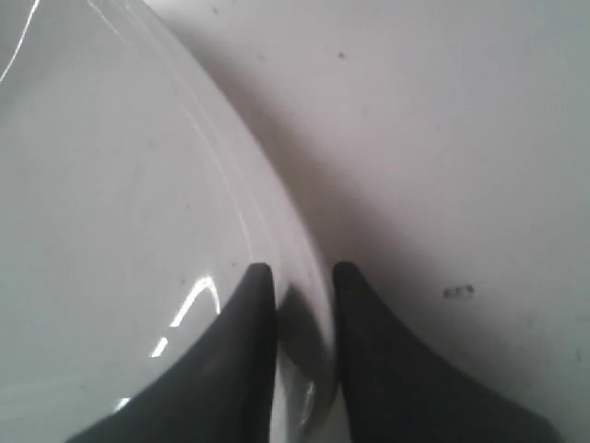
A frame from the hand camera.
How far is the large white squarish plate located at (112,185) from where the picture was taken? In camera coordinates, the large white squarish plate located at (112,185) has a depth of 17.7 centimeters.
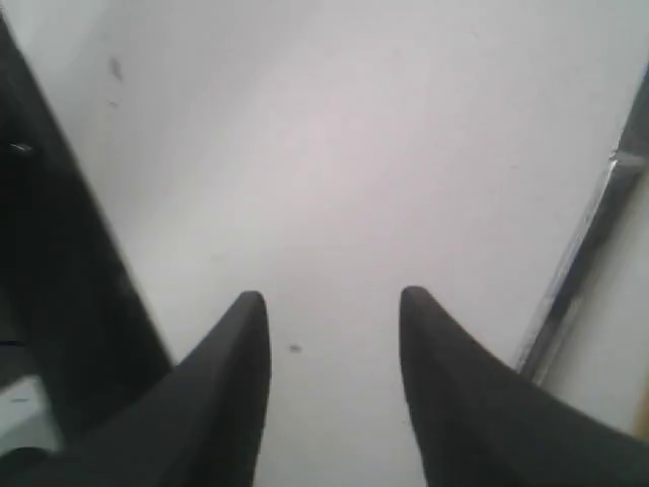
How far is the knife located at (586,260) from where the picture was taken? In camera coordinates, the knife located at (586,260) has a depth of 18.1 centimeters.
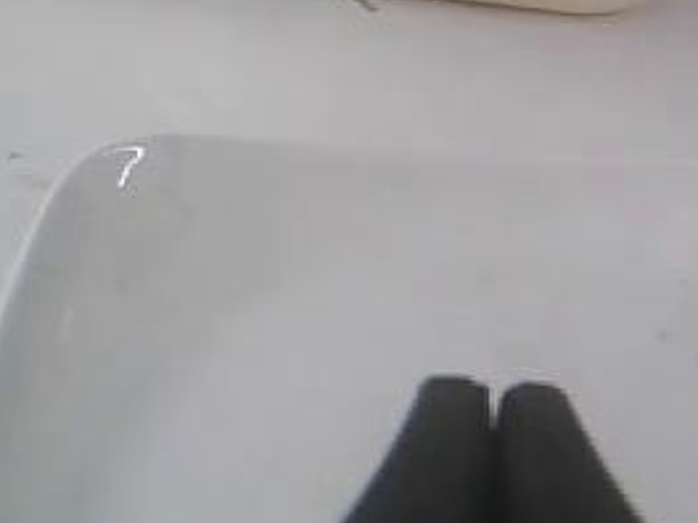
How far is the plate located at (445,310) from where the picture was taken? In camera coordinates, the plate located at (445,310) has a depth of 37.6 centimeters.
